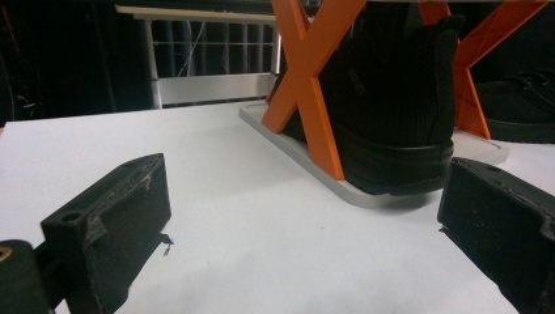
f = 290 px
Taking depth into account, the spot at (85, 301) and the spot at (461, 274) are 7.5 inches apart.
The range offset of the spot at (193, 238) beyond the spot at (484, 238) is 4.4 inches.
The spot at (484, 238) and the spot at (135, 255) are 3.6 inches apart.
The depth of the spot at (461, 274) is 6.7 inches.
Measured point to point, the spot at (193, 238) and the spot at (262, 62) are 87.9 inches apart.
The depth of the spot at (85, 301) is 2.4 inches.
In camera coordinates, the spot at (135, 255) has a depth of 2.9 inches.
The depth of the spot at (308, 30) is 9.2 inches.
